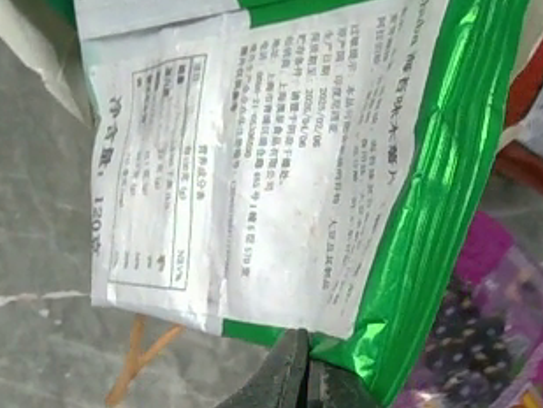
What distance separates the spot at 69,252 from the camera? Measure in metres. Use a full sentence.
Looking through the camera, the spot at 69,252 is about 0.388 m away.
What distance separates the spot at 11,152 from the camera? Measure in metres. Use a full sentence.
Looking through the camera, the spot at 11,152 is about 0.394 m away.
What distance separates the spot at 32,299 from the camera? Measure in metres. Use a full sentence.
Looking through the camera, the spot at 32,299 is about 0.381 m away.
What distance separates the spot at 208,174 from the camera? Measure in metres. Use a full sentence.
Looking through the camera, the spot at 208,174 is about 0.182 m away.
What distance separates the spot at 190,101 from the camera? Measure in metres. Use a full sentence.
Looking through the camera, the spot at 190,101 is about 0.192 m away.
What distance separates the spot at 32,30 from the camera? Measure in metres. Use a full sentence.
Looking through the camera, the spot at 32,30 is about 0.251 m away.
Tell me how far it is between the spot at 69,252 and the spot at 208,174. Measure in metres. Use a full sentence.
The distance of the spot at 69,252 from the spot at 208,174 is about 0.229 m.
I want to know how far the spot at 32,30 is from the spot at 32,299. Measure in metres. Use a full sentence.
Between the spot at 32,30 and the spot at 32,299, the distance is 0.177 m.
